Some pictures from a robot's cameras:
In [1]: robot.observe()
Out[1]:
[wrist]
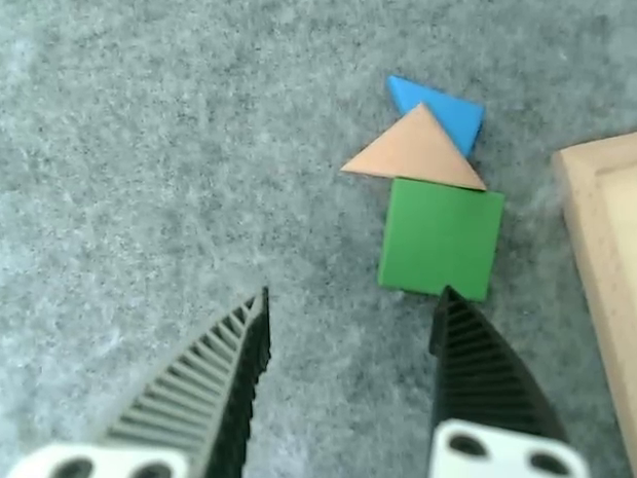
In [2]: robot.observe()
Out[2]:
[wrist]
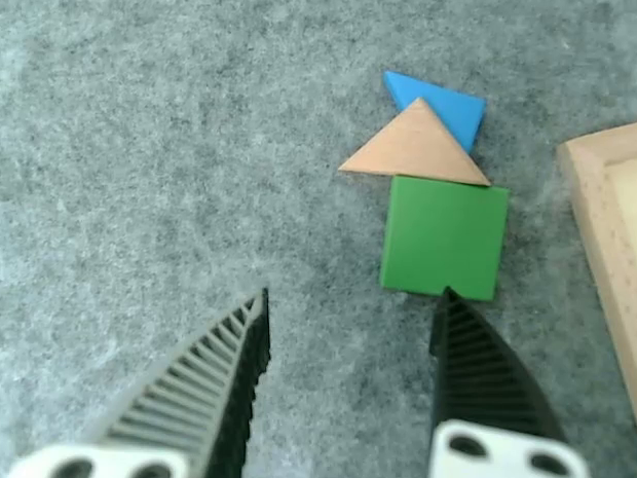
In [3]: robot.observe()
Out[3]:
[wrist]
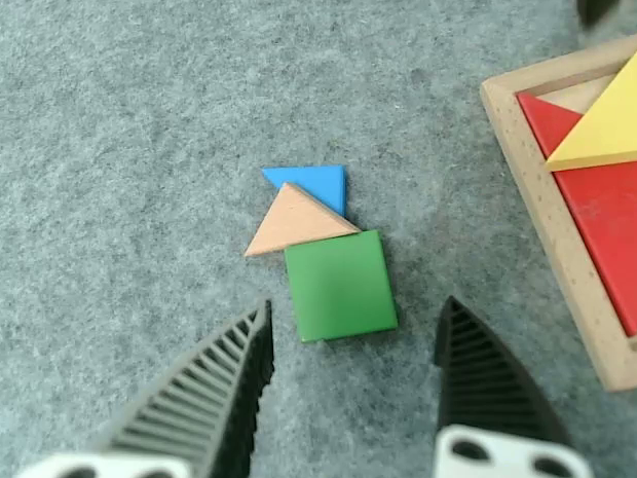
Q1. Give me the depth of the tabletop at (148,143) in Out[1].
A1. 15.5 cm

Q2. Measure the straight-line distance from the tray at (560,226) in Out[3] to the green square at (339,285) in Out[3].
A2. 7.4 cm

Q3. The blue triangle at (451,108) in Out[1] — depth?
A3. 14.2 cm

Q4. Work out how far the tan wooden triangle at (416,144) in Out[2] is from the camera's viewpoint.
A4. 12.9 cm

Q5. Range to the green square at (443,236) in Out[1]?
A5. 13.4 cm

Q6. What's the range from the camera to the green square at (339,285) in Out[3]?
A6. 14.9 cm

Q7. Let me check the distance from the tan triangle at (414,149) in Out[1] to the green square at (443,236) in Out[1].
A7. 2.7 cm

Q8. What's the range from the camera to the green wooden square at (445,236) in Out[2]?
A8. 12.9 cm

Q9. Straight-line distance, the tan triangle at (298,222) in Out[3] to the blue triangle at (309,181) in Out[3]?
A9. 2.0 cm

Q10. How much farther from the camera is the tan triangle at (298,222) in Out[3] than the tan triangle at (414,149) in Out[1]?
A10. 2.1 cm

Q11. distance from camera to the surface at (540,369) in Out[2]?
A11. 13.5 cm

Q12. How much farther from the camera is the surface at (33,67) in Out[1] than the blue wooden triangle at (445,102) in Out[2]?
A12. 2.3 cm

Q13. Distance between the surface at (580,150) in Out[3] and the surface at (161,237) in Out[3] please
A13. 15.2 cm

